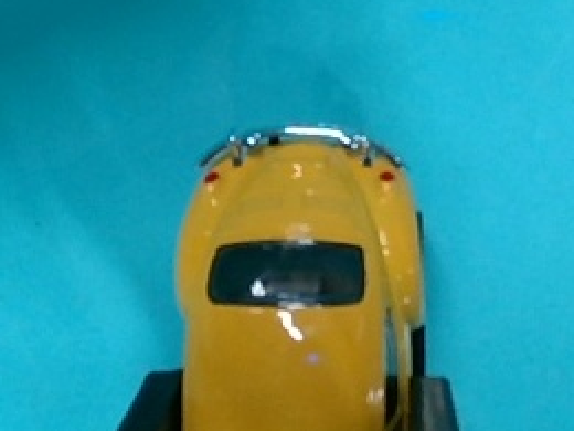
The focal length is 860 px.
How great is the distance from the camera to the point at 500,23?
17.9cm

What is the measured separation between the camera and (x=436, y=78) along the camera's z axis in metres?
0.185

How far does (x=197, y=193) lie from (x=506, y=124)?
0.072 meters

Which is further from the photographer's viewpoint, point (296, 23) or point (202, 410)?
point (296, 23)

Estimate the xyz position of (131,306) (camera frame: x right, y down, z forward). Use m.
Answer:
(-0.037, 0.021, 0.212)

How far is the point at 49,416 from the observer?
0.735ft

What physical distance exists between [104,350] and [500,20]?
12.2cm

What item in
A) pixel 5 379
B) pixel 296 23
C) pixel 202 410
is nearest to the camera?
pixel 202 410

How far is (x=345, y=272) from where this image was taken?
0.144 m

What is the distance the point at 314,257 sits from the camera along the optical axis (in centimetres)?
14.5

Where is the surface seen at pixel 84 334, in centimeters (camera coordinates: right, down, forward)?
(-4.8, 2.8, 21.7)

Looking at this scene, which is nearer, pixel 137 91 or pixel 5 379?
pixel 137 91

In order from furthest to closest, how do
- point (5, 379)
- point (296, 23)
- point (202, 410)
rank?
1. point (5, 379)
2. point (296, 23)
3. point (202, 410)

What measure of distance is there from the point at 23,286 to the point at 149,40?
0.225ft

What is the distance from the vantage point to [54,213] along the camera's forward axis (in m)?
0.210

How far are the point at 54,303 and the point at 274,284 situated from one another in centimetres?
9.0

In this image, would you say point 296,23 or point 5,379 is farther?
point 5,379

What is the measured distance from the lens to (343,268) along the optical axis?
14.4 cm

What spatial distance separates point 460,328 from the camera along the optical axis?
0.198 meters

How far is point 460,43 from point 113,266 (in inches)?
3.83

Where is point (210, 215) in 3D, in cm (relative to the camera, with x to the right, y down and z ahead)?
(-1.3, 0.0, 15.4)

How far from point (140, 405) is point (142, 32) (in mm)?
85

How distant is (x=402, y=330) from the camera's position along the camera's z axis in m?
0.152
